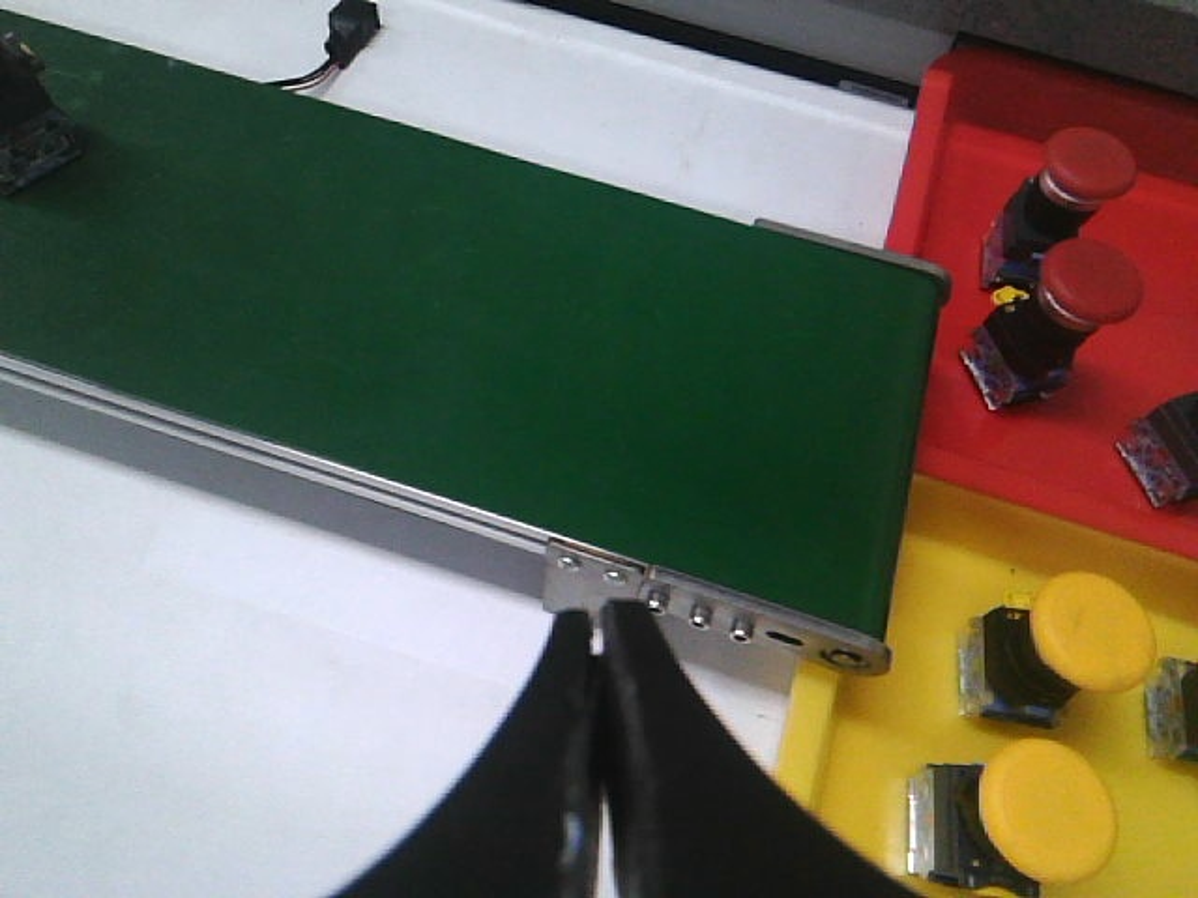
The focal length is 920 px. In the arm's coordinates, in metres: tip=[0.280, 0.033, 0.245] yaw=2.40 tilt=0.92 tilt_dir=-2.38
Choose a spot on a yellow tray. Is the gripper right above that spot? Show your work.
Yellow tray: pixel (863, 734)
Spot straight below the gripper: (557, 884)
Gap right in the picture ≈ 0.112 m
Gap up in the picture ≈ 0.048 m
Picture right, in the arm's axes = (cos(yaw), sin(yaw)) = (cos(2.40), sin(2.40)) = (-0.737, 0.675)
Picture up, in the arm's axes = (-sin(yaw), cos(yaw)) = (-0.675, -0.737)
Move = gap right × picture right + gap up × picture up = 0.112 × (-0.737, 0.675) + 0.048 × (-0.675, -0.737) = (-0.115, 0.040) m
Goal = tip + move = (0.280, 0.033) + (-0.115, 0.040) = (0.165, 0.073) m
Distance to move = √((-0.115)² + 0.040²) = 0.122 m
Lined up (within 0.02 m)? 0.122 ≥ 0.02, so no
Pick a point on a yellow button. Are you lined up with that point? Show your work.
Yellow button: pixel (1045, 805)
Spot straight below the gripper: (557, 884)
Gap right in the picture ≈ 0.134 m
Gap up in the picture ≈ 0.012 m
Picture right, in the arm's axes = (cos(yaw), sin(yaw)) = (cos(2.40), sin(2.40)) = (-0.737, 0.675)
Picture up, in the arm's axes = (-sin(yaw), cos(yaw)) = (-0.675, -0.737)
Move = gap right × picture right + gap up × picture up = 0.134 × (-0.737, 0.675) + 0.012 × (-0.675, -0.737) = (-0.107, 0.082) m
Goal = tip + move = (0.280, 0.033) + (-0.107, 0.082) = (0.173, 0.115) m
Distance to move = √((-0.107)² + 0.082²) = 0.135 m
Lined up (within 0.02 m)? 0.135 ≥ 0.02, so no
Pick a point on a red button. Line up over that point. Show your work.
Red button: pixel (1092, 167)
Spot straight below the gripper: (557, 884)
Gap right in the picture ≈ 0.211 m
Gap up in the picture ≈ 0.252 m
Picture right, in the arm's axes = (cos(yaw), sin(yaw)) = (cos(2.40), sin(2.40)) = (-0.737, 0.675)
Picture up, in the arm's axes = (-sin(yaw), cos(yaw)) = (-0.675, -0.737)
Move = gap right × picture right + gap up × picture up = 0.211 × (-0.737, 0.675) + 0.252 × (-0.675, -0.737) = (-0.326, -0.043) m
Goal = tip + move = (0.280, 0.033) + (-0.326, -0.043) = (-0.046, -0.010) m
Distance to move = √((-0.326)² + (-0.043)²) = 0.329 m
Lined up already (within 0.02 m)? 0.329 ≥ 0.02, so no
